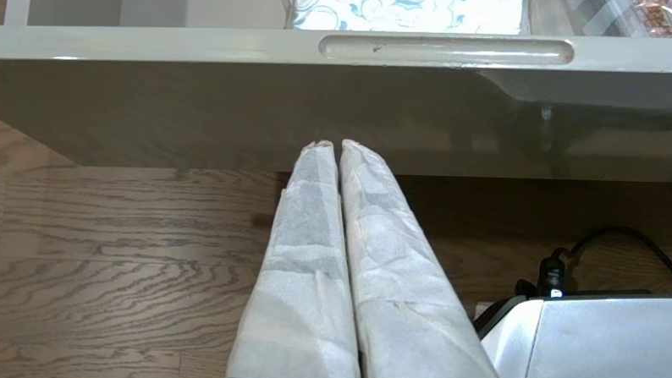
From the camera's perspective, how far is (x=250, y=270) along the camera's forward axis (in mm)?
834

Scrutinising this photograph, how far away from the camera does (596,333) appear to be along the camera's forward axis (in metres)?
0.600

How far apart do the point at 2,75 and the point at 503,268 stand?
0.744 meters

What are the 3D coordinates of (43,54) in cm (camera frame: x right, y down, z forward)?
(-14.7, -6.8, 26.6)

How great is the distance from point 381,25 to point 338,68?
0.210 m

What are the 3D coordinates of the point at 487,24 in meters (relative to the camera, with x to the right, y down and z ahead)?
(0.126, -0.137, 0.471)

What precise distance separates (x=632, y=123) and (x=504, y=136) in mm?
72

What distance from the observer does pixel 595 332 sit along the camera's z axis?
600 millimetres

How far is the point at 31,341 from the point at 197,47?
72.5cm

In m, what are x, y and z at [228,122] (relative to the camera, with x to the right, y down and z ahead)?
(-0.068, -0.043, 0.351)

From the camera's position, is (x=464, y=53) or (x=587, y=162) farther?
(x=587, y=162)

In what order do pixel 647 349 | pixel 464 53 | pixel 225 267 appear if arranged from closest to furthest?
pixel 464 53, pixel 647 349, pixel 225 267

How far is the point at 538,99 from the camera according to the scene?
311 millimetres

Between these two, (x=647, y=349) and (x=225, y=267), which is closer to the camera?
(x=647, y=349)

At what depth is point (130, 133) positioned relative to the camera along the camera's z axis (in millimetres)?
374

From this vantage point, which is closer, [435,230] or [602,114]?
[602,114]

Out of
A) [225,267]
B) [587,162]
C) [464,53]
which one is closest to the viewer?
[464,53]

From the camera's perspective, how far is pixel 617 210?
0.882m

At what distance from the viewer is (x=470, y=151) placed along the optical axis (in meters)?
0.406

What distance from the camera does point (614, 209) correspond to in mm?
882

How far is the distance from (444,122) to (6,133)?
0.799m

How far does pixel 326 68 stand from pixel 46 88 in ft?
0.528

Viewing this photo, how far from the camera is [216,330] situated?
81.7cm
